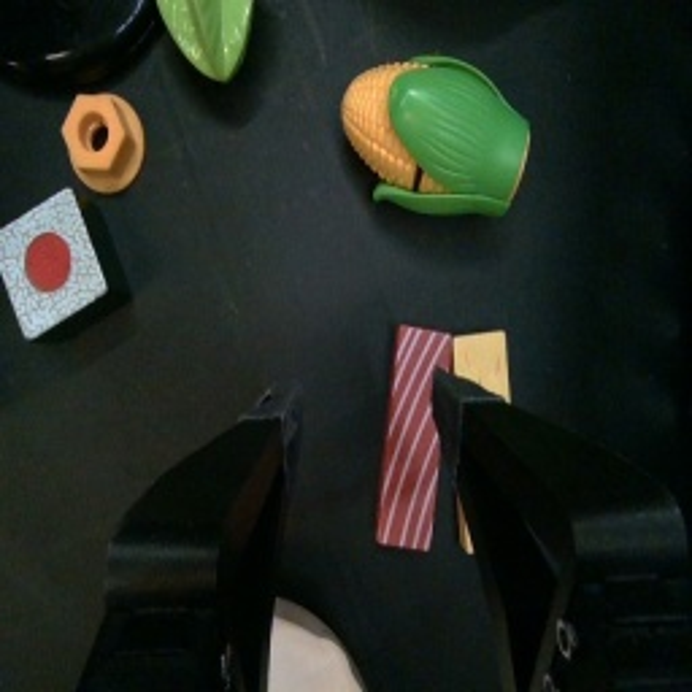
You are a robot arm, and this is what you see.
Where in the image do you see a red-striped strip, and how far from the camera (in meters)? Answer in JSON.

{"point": [409, 433], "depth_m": 0.188}

